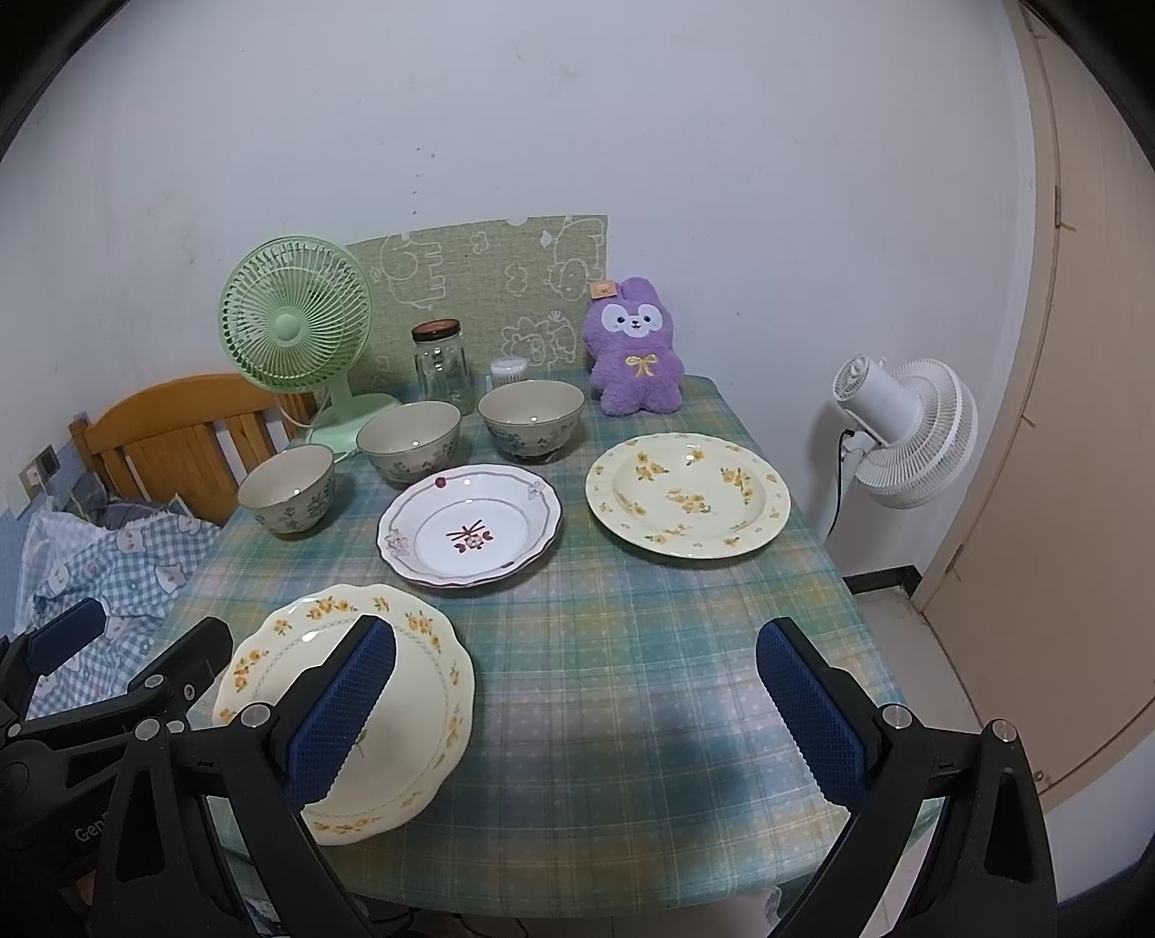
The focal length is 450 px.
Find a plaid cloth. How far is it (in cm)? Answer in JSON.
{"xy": [632, 770], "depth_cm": 24.7}
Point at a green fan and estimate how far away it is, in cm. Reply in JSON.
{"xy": [294, 304], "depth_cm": 42.4}
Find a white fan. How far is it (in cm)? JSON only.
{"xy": [916, 415], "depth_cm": 58.5}
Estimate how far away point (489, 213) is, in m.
0.585
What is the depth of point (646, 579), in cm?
38.3
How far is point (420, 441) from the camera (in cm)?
53.5
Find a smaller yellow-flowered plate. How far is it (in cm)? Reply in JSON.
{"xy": [695, 496], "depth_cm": 46.5}
